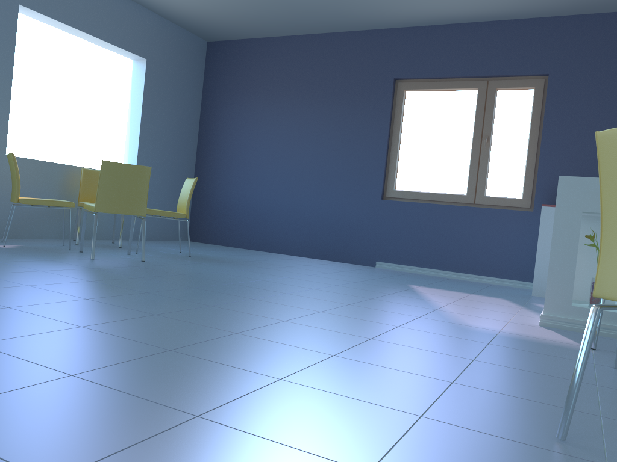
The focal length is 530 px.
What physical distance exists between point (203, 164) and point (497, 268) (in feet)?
12.0

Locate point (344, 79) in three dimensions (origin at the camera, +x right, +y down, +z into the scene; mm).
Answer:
(395, -1648, 5788)

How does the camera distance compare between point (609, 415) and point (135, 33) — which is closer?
point (609, 415)

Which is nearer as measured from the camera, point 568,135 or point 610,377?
point 610,377

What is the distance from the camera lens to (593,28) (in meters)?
4.72

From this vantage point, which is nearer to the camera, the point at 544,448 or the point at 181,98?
the point at 544,448

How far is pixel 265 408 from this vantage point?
122 cm

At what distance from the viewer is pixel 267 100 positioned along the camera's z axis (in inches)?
245

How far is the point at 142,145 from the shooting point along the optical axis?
5867 mm

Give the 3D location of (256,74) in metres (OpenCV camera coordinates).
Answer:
(-0.62, -1.85, 6.31)

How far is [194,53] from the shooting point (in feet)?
21.2

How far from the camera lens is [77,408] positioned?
111 cm

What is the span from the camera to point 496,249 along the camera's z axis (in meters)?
5.04

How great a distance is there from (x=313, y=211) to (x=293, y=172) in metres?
0.51

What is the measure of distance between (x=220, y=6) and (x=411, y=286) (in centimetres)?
347

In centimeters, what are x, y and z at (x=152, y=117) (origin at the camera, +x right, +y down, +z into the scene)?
(-174, -126, 595)

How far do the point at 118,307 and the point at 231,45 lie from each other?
5.02m

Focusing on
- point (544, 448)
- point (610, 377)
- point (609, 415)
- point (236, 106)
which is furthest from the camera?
point (236, 106)

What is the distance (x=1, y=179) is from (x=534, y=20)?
493cm

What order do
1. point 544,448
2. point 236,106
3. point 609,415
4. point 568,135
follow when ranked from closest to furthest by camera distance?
point 544,448 → point 609,415 → point 568,135 → point 236,106

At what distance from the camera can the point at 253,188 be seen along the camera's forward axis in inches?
247

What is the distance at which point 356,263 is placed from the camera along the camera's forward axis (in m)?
5.68

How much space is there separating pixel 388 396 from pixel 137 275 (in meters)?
2.17
